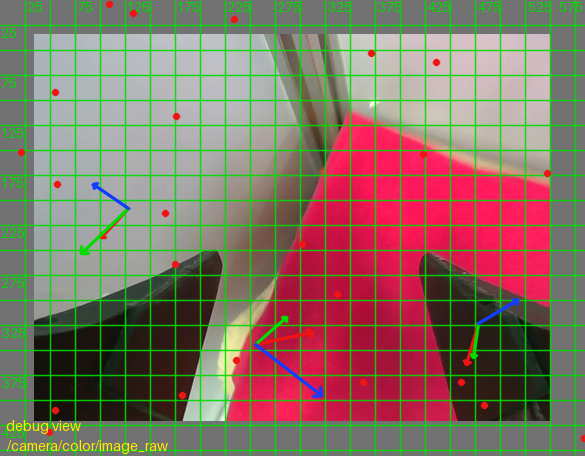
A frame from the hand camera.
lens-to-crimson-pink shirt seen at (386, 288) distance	216 mm.
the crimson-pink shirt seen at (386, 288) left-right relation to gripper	Right.
